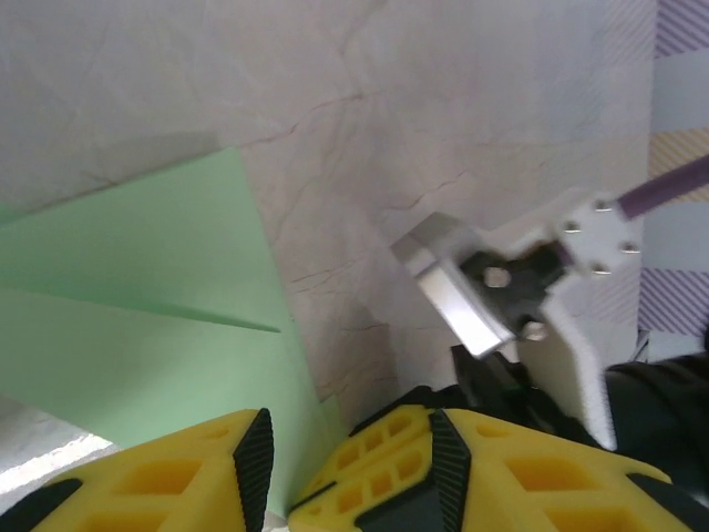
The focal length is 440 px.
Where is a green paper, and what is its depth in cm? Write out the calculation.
Location: (166, 248)
Opposite edges: (39, 407), (290, 315)
Apparent span = √((290 - 39)² + (407 - 315)²) = 267 px
Physical span ≈ 7.4 cm
Depth = focal length · physical span / apparent span = 440 · 7.4 / 267 = 12.2 cm
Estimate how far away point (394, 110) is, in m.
0.181
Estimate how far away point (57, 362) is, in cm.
10.4
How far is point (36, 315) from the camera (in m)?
0.100
